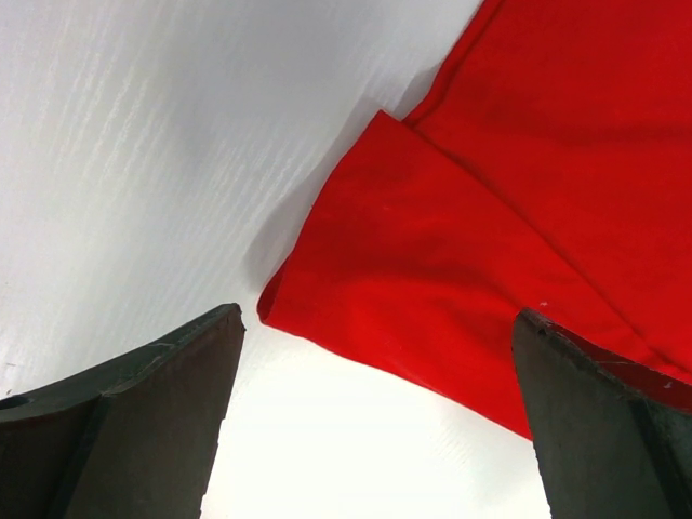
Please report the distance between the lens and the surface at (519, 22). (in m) approximately 0.176 meters
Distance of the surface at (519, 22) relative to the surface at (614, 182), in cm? approximately 8.8 centimeters
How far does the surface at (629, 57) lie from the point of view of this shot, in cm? approximately 18.5 centimeters
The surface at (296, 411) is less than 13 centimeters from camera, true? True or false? false
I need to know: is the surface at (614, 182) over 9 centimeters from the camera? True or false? true
